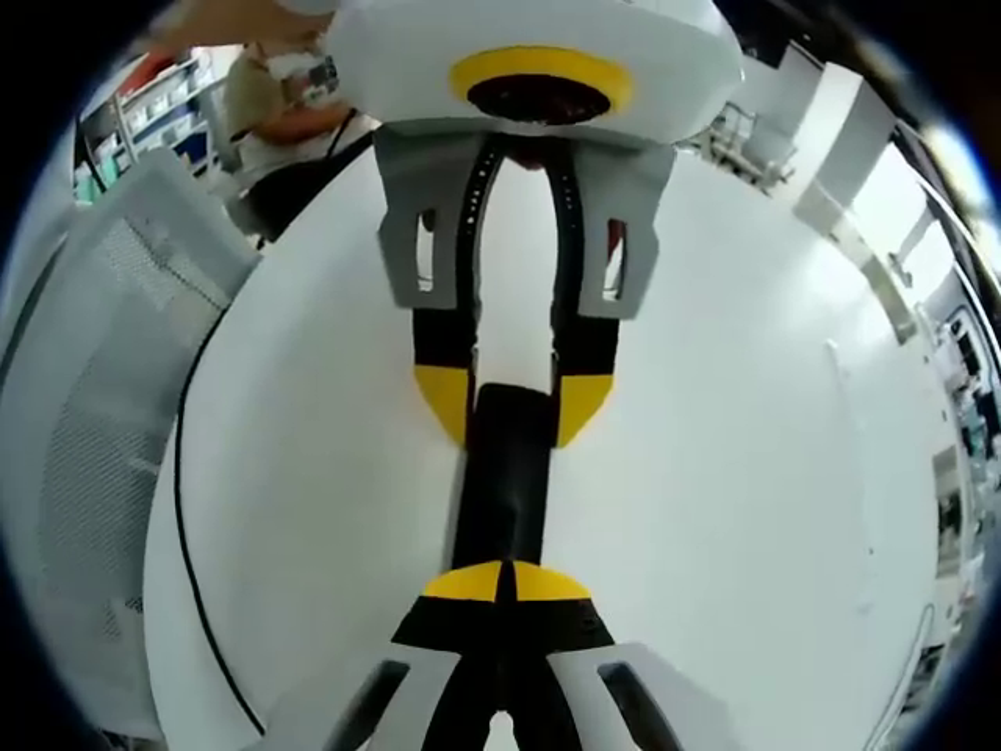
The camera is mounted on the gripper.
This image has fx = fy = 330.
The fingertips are two centimetres off the tabletop.
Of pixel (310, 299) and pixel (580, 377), pixel (580, 377) is higher.
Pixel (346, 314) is zero centimetres above the tabletop.
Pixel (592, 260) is nine centimetres above the tabletop.
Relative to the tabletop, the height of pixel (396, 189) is eleven centimetres.
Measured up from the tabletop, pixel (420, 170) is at eleven centimetres.
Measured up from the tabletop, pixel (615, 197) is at eleven centimetres.
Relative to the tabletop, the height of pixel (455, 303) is seven centimetres.
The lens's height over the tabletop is sixteen centimetres.
